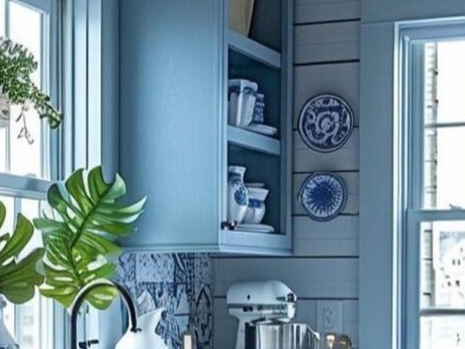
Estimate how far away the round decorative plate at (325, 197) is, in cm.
454.3
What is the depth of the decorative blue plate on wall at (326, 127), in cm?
453.5
